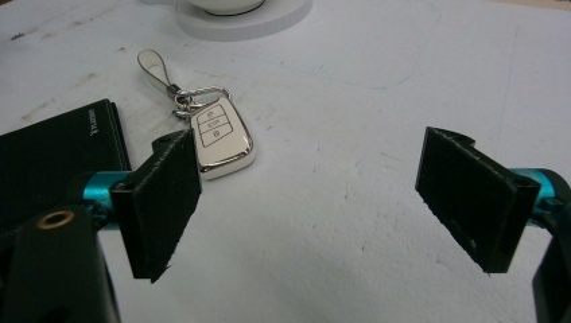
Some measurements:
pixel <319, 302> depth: 13.6cm
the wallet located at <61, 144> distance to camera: 20.9cm
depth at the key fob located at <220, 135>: 20.0cm
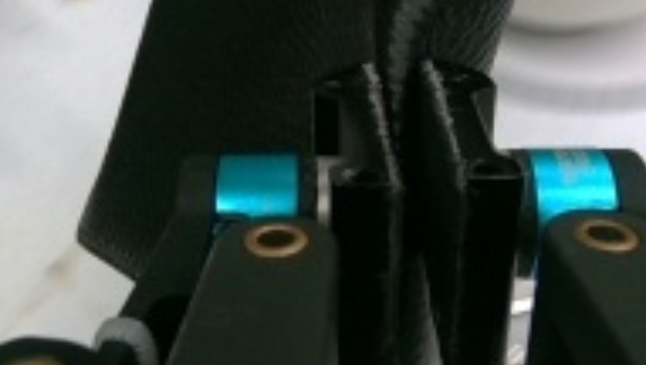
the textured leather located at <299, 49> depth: 13.5cm
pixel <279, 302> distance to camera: 6.7cm
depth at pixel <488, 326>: 9.2cm
